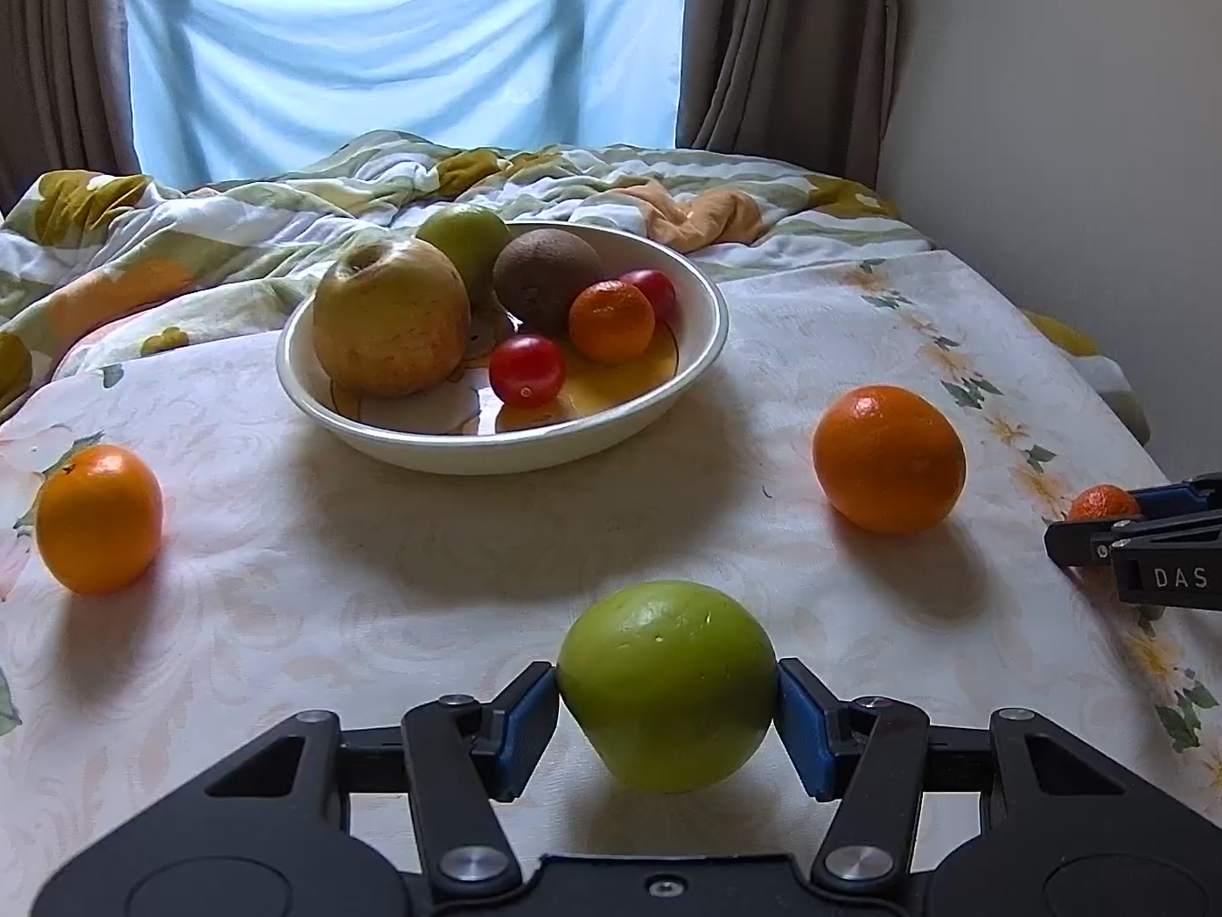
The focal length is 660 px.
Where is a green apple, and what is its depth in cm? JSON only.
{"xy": [666, 682], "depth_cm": 12.3}
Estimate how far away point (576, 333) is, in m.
0.268
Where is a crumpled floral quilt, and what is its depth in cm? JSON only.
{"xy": [229, 214], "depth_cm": 67.5}
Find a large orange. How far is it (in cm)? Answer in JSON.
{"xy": [890, 459], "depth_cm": 21.4}
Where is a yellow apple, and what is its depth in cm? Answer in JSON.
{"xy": [391, 319], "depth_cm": 22.6}
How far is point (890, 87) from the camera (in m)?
1.088
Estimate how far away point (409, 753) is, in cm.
8.6
